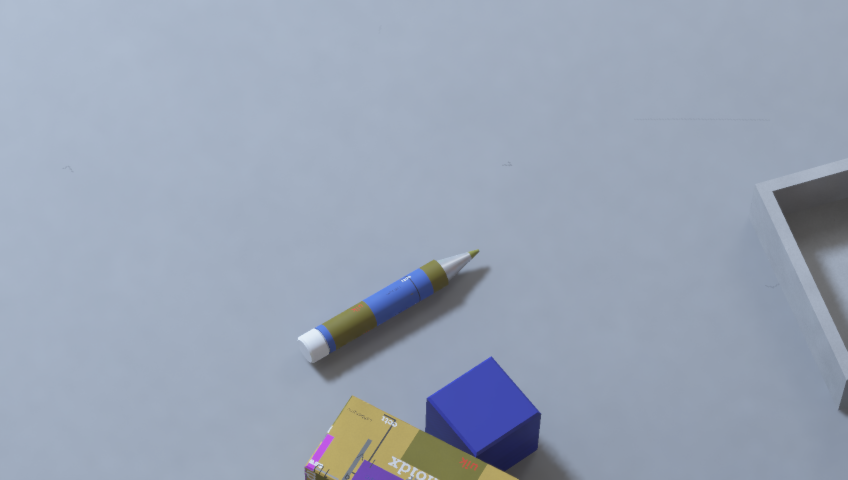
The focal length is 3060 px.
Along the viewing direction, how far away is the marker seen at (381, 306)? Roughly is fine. 1.5m
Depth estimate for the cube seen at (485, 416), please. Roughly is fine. 1.5m
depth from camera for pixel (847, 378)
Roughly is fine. 1.5m
